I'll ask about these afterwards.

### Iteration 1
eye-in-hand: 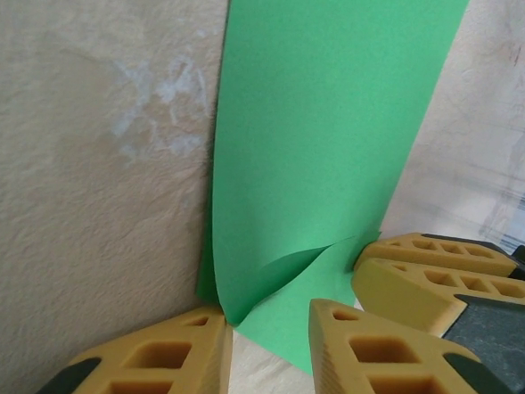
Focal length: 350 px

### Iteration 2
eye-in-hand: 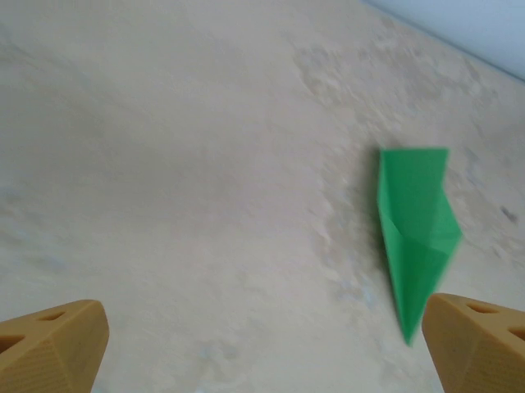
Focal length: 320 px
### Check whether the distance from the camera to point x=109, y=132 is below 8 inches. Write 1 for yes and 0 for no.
0

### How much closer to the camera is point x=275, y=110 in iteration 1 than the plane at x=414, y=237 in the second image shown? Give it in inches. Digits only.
9.2

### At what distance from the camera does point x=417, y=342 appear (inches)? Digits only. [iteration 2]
12.1

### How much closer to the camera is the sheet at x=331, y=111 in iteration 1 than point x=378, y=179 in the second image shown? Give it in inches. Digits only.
10.1

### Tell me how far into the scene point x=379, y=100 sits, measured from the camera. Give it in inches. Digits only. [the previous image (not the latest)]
4.5

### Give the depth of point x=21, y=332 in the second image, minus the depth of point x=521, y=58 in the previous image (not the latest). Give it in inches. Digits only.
-5.7

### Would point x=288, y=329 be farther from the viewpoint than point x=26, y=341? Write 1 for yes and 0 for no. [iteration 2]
1

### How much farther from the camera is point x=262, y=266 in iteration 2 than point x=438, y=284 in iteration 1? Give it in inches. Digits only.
5.3

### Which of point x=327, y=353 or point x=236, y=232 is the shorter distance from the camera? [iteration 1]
point x=327, y=353

